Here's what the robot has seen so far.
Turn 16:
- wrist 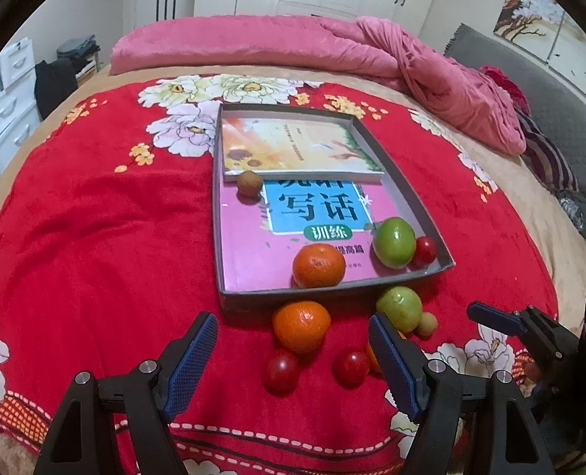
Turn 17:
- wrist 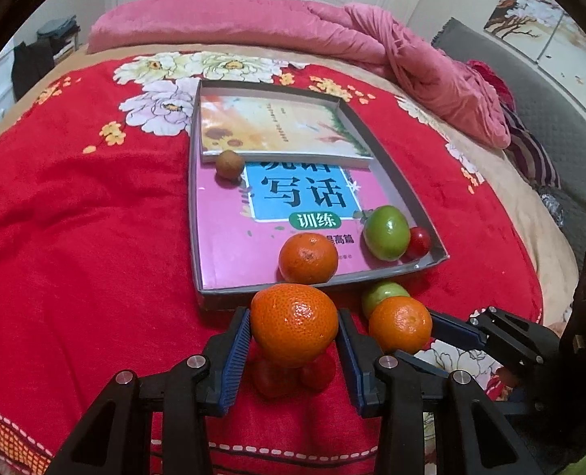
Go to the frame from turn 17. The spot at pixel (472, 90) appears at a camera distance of fifty centimetres.
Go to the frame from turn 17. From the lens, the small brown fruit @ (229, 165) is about twenty-one centimetres away.
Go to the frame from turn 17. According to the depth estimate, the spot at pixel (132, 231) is seventeen centimetres from the camera.
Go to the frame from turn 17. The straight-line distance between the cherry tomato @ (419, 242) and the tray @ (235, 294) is seventeen centimetres.
